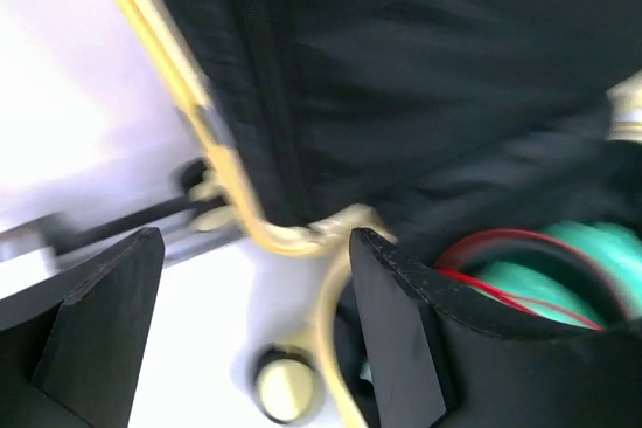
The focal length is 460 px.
If both were identical tools, which would look smaller to this wrist camera, the cream-and-black caster wheel located at [287, 389] or the luggage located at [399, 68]?
Answer: the cream-and-black caster wheel
Would a leftward sideways sweep of the gripper, in the camera's view, be the direction that could clip the luggage?
Answer: no
Suppose the cream-and-black caster wheel located at [287, 389] and the luggage traded spots. Would the cream-and-black caster wheel located at [287, 389] then be farther from the camera than the luggage?
Answer: no
In the camera view, which side of the twin caster wheel located at [194, 179], right or left, faces toward the gripper?
Answer: right
To find the cream-and-black caster wheel located at [287, 389] in the image after spotting the luggage, should I look right or left?
Answer: left
From the camera's perspective, should a hand pushing the twin caster wheel located at [194, 179] sideways toward the gripper start on its left or right side?
Answer: left
